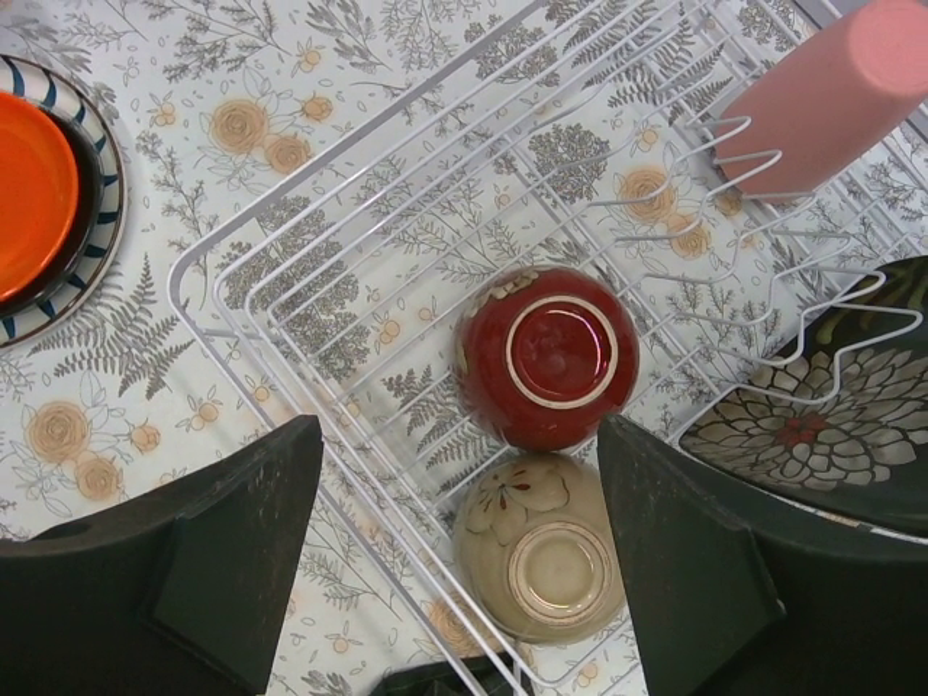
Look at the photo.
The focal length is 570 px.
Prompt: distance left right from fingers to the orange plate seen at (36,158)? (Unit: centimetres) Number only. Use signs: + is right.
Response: -26.8

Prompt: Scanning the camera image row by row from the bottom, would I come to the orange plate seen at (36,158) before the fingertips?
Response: no

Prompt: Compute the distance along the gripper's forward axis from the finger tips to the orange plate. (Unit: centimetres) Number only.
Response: 23.8

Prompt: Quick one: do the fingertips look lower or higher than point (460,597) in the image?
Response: higher

